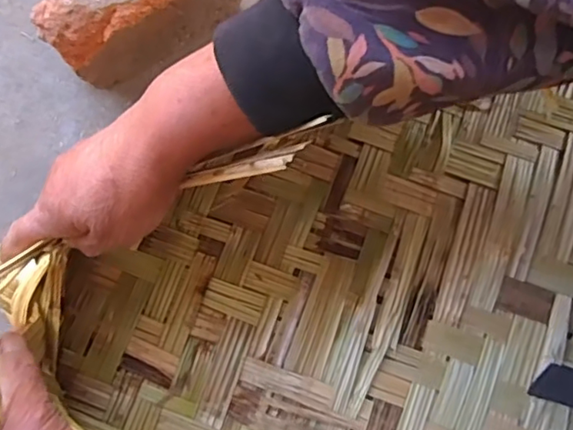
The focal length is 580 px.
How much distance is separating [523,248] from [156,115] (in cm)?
33.5

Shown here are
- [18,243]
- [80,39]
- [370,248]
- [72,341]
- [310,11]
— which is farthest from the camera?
[370,248]

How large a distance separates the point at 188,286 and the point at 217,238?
4.5 centimetres

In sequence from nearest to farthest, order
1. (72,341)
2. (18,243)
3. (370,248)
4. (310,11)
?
(310,11), (18,243), (72,341), (370,248)

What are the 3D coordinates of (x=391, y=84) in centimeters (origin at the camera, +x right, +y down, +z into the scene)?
(4.5, -5.7, 25.7)

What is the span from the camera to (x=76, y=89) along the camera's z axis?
0.47 m

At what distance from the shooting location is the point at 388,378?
46.6 centimetres

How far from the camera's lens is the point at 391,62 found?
0.818 ft

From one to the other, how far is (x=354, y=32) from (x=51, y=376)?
0.28m

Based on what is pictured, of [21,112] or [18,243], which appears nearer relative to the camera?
[18,243]

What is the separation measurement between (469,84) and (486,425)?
0.32 meters

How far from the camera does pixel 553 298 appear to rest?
1.620 feet

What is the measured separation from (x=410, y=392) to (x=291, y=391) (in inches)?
3.57

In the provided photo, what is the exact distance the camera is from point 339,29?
0.24 meters

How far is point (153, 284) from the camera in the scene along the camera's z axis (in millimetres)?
454

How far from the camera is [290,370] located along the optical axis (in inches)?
18.00

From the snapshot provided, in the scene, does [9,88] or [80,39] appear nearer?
[80,39]

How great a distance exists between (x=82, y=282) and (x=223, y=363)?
0.412ft

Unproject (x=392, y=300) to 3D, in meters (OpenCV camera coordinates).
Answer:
(0.080, 0.065, 0.472)

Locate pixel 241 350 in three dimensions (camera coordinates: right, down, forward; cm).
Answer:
(-3.7, 10.4, 45.6)

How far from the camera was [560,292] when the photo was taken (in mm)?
495

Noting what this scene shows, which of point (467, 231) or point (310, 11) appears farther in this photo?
point (467, 231)

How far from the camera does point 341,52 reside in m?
0.25
